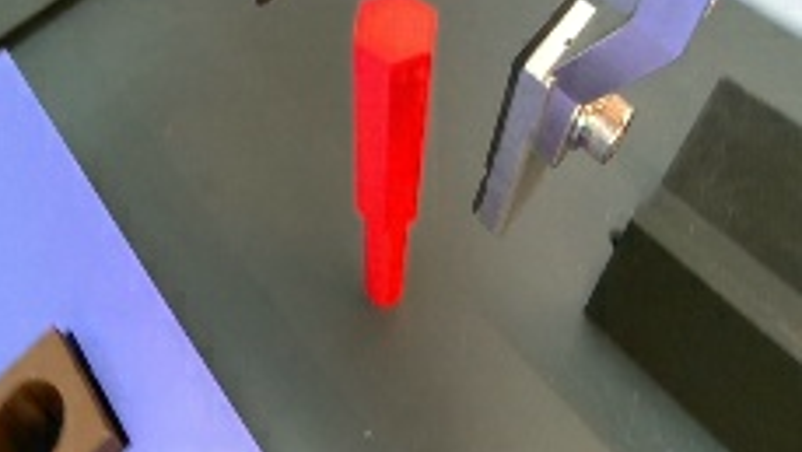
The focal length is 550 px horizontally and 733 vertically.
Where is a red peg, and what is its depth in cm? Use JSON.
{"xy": [397, 29], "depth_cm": 13.7}
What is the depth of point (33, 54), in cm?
28.3
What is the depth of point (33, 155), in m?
0.182
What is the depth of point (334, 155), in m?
0.247
